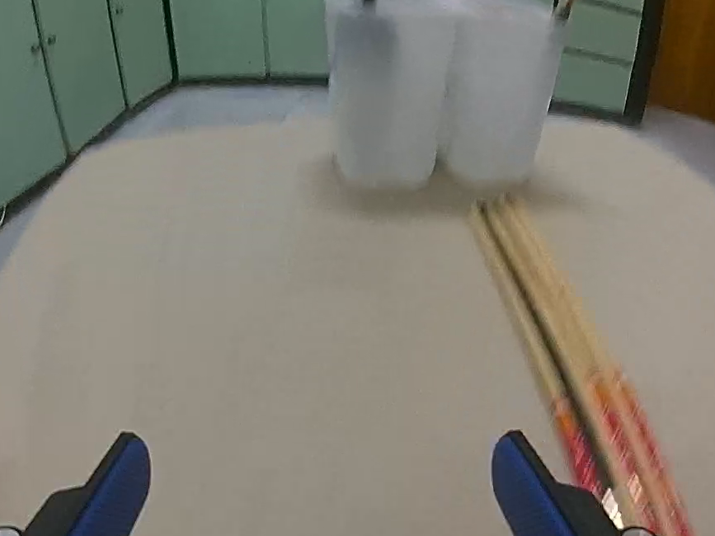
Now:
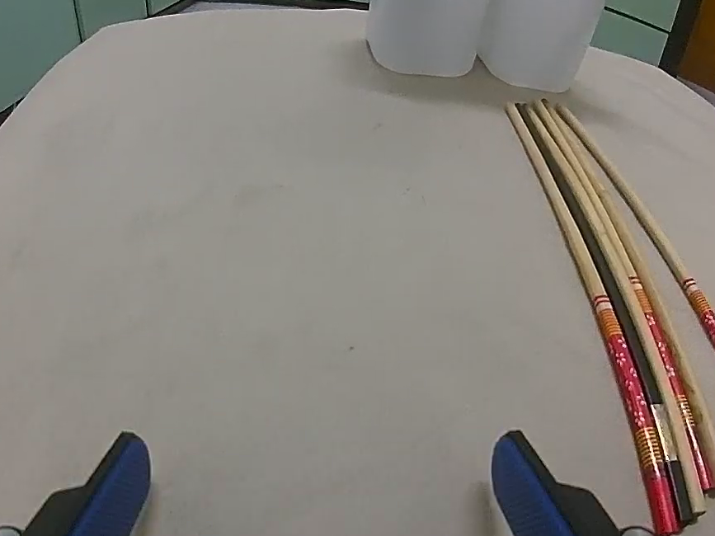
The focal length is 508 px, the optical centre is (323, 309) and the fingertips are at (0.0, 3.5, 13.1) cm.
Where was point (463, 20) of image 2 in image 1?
[420, 130]
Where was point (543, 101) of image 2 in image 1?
[504, 197]
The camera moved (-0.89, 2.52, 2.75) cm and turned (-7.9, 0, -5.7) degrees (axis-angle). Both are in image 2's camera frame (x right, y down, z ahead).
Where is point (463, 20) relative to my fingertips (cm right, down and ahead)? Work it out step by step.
Match in image 1: (420, 130)
Lens distortion: too large to triangulate
Estimated depth ~ 25.4 cm
Right of the camera ~ 8.2 cm
Down from the camera ~ -16.9 cm
Offset = (right, down, depth) - fingertips = (8.2, -16.9, 25.4) - (0.0, 3.5, 13.1) = (8.2, -20.4, 12.3) cm
Between the fingers? no
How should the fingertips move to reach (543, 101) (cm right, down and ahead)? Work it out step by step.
Match in image 1: (504, 197)
Lens distortion: too large to triangulate
Estimated depth ~ 27.7 cm
Right of the camera ~ 13.7 cm
Down from the camera ~ -13.0 cm
Offset = (right, down, depth) - fingertips = (13.7, -13.0, 27.7) - (0.0, 3.5, 13.1) = (13.7, -16.5, 14.6) cm
Between the fingers? no
